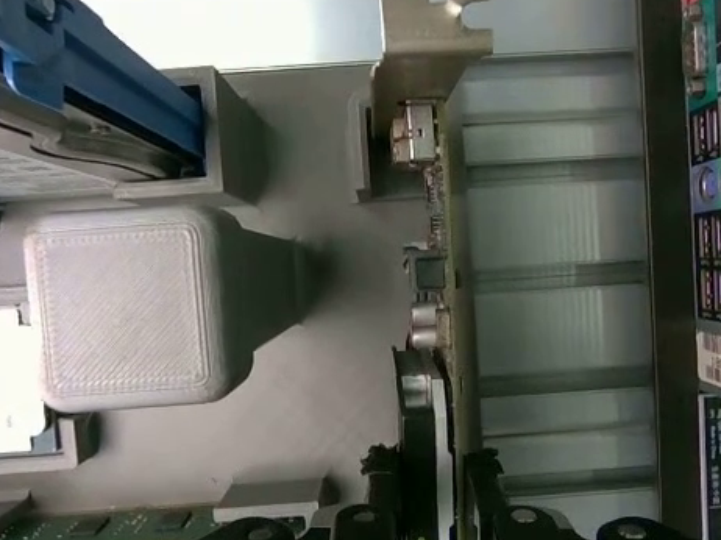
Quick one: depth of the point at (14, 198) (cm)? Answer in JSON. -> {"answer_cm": 22.1}
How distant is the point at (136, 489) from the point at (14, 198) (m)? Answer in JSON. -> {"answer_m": 0.113}
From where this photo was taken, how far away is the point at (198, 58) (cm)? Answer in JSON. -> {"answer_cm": 23.3}
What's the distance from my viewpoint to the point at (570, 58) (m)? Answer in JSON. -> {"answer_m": 0.227}
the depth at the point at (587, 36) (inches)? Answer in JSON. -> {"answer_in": 8.9}
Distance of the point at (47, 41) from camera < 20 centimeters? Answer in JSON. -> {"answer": true}
